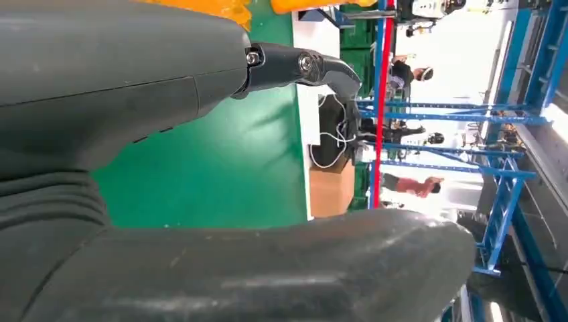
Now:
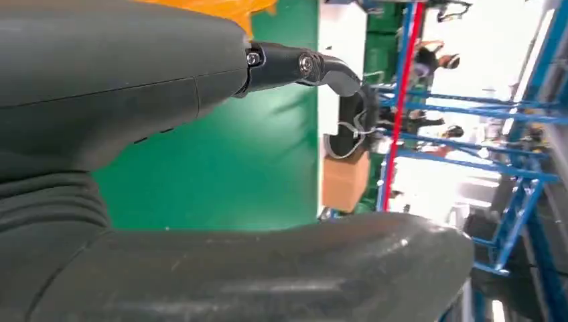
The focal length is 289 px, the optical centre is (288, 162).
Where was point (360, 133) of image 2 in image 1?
[342, 141]
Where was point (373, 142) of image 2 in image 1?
[356, 150]
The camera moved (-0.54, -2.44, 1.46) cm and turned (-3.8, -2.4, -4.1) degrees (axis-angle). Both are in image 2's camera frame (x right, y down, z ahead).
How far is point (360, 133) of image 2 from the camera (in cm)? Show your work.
Same point in image 1: (342, 141)
Lens distortion: small
Without the rotation = (342, 141) rotated by (3.8, 2.4, 4.1) degrees = (357, 126)
Shift in y = 126 - 133 = -7 px, too small to triangulate
Depth by eye ≈ 95.3 cm
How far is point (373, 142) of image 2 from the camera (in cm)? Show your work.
Same point in image 1: (356, 150)
Lens distortion: small
Without the rotation = (356, 150) rotated by (3.8, 2.4, 4.1) degrees = (371, 136)
Shift in y = 136 - 142 = -6 px, too small to triangulate
Depth by eye ≈ 99.9 cm
